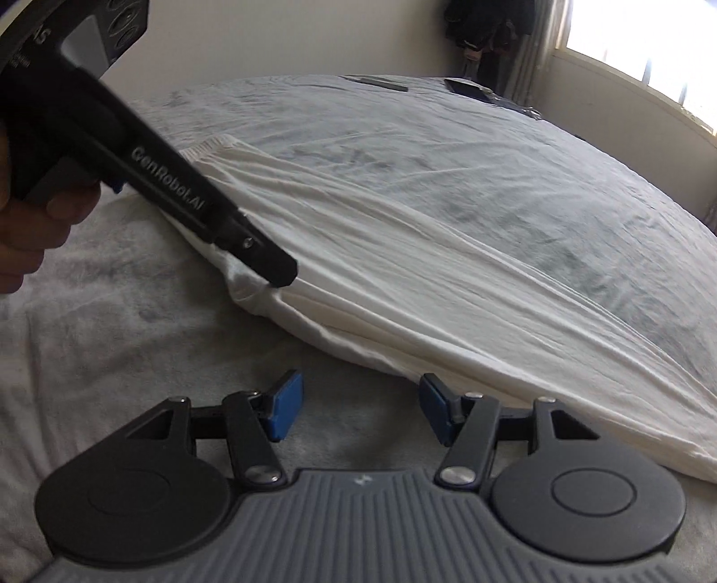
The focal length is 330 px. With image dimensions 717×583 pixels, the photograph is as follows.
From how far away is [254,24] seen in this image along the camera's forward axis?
3.557 feet

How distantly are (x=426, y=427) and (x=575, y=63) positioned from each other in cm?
255.1

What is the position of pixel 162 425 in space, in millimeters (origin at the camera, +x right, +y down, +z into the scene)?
(-54, 35, 75)

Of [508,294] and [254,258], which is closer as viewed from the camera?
[254,258]

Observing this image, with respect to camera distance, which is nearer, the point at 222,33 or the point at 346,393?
the point at 346,393

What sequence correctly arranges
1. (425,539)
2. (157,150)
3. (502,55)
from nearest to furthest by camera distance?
(425,539) → (157,150) → (502,55)

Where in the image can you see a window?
[650,41]

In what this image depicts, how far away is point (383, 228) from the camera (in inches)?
10.34

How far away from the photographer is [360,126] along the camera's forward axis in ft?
1.623

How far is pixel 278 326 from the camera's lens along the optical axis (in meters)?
0.188

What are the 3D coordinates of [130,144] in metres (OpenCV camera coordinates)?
(-0.070, -0.047, 0.075)

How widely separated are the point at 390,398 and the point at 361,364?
0.92 inches

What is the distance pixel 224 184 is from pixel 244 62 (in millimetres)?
1421

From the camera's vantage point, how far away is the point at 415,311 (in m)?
0.203

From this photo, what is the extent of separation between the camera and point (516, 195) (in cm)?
38.2

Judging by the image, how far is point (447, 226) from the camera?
277 millimetres

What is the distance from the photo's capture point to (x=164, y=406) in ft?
0.261

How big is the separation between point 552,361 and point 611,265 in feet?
0.708
